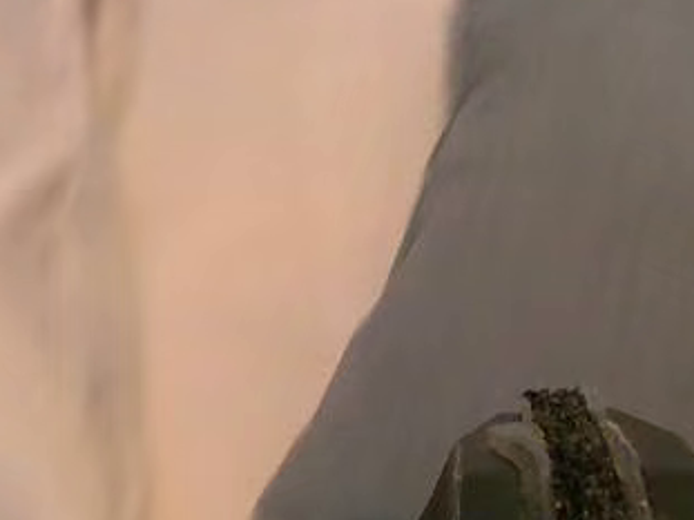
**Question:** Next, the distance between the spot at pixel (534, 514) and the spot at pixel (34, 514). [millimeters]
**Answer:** Roughly 308 mm.

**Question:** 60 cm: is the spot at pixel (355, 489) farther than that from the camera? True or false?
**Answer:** false

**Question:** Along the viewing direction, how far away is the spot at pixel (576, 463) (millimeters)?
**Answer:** Estimated at 77 mm.

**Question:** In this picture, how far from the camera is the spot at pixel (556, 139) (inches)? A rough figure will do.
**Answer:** Close to 17 in.

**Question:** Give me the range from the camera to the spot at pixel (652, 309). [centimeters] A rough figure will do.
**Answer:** 36 cm from the camera.

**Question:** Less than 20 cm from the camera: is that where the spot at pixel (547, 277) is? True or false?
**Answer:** false

